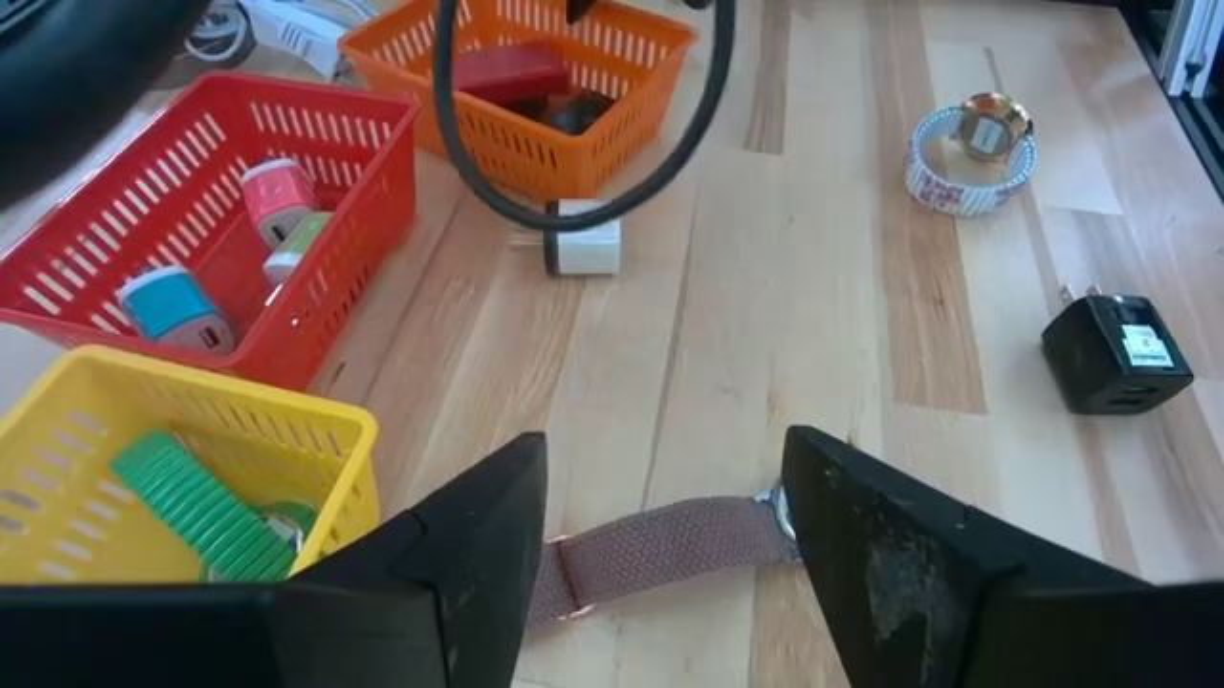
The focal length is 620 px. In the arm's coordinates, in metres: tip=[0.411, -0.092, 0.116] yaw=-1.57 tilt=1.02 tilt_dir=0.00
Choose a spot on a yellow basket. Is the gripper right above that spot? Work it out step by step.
Yellow basket: at (115, 430)
Spot straight below the gripper: (647, 637)
Gap right in the image ≈ -0.183 m
Gap up in the image ≈ 0.057 m
Image right, in the arm's axes = (cos(yaw), sin(yaw)) = (cos(-1.57), sin(-1.57)) = (0.001, -1.000)
Image up, in the arm's axes = (-sin(yaw), cos(yaw)) = (1.000, 0.001)
Move = gap right × image right + gap up × image up = -0.183 × (0.001, -1.000) + 0.057 × (1.000, 0.001) = (0.057, 0.183) m
Goal = tip + move = (0.411, -0.092) + (0.057, 0.183) = (0.468, 0.091) m
Distance to move = √(0.057² + 0.183²) = 0.192 m
Lined up (within 0.02 m)? 0.192 ≥ 0.02, so no
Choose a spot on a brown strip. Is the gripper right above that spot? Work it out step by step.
Brown strip: at (670, 545)
Spot straight below the gripper: (647, 637)
Gap right in the image ≈ 0.008 m
Gap up in the image ≈ 0.024 m
Image right, in the arm's axes = (cos(yaw), sin(yaw)) = (cos(-1.57), sin(-1.57)) = (0.001, -1.000)
Image up, in the arm's axes = (-sin(yaw), cos(yaw)) = (1.000, 0.001)
Move = gap right × image right + gap up × image up = 0.008 × (0.001, -1.000) + 0.024 × (1.000, 0.001) = (0.024, -0.008) m
Goal = tip + move = (0.411, -0.092) + (0.024, -0.008) = (0.435, -0.100) m
Distance to move = √(0.024² + (-0.008)²) = 0.025 m
Lined up (within 0.02 m)? 0.025 ≥ 0.02, so no
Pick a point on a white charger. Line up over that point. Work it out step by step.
White charger: at (584, 245)
Spot straight below the gripper: (647, 637)
Gap right in the image ≈ -0.024 m
Gap up in the image ≈ 0.154 m
Image right, in the arm's axes = (cos(yaw), sin(yaw)) = (cos(-1.57), sin(-1.57)) = (0.001, -1.000)
Image up, in the arm's axes = (-sin(yaw), cos(yaw)) = (1.000, 0.001)
Move = gap right × image right + gap up × image up = -0.024 × (0.001, -1.000) + 0.154 × (1.000, 0.001) = (0.154, 0.024) m
Goal = tip + move = (0.411, -0.092) + (0.154, 0.024) = (0.565, -0.068) m
Distance to move = √(0.154² + 0.024²) = 0.156 m
Lined up already (within 0.02 m)? 0.156 ≥ 0.02, so no
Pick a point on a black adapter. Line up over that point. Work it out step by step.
Black adapter: at (1110, 354)
Spot straight below the gripper: (647, 637)
Gap right in the image ≈ 0.178 m
Gap up in the image ≈ 0.091 m
Image right, in the arm's axes = (cos(yaw), sin(yaw)) = (cos(-1.57), sin(-1.57)) = (0.001, -1.000)
Image up, in the arm's axes = (-sin(yaw), cos(yaw)) = (1.000, 0.001)
Move = gap right × image right + gap up × image up = 0.178 × (0.001, -1.000) + 0.091 × (1.000, 0.001) = (0.091, -0.178) m
Goal = tip + move = (0.411, -0.092) + (0.091, -0.178) = (0.502, -0.270) m
Distance to move = √(0.091² + (-0.178)²) = 0.200 m
Lined up already (within 0.02 m)? 0.200 ≥ 0.02, so no
